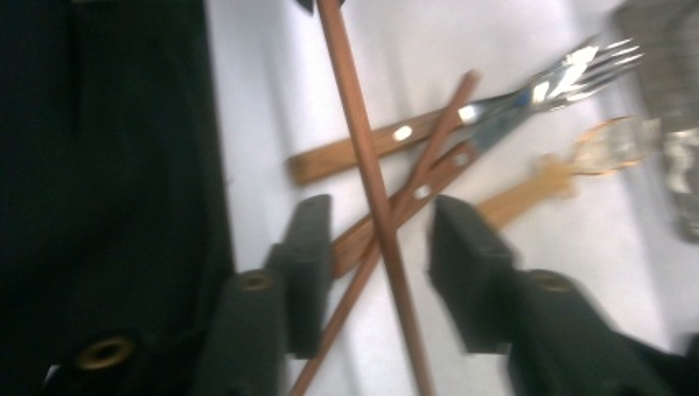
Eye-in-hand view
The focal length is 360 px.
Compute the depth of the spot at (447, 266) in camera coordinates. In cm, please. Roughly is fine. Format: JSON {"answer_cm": 9}
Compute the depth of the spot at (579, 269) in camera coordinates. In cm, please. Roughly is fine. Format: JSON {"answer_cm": 19}
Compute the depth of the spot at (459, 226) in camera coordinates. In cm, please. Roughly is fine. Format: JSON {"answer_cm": 8}
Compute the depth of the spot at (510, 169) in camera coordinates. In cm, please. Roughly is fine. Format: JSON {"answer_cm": 20}
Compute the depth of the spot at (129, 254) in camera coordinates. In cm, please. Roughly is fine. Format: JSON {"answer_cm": 21}
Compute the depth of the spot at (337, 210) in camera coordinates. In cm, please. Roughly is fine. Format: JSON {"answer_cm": 19}
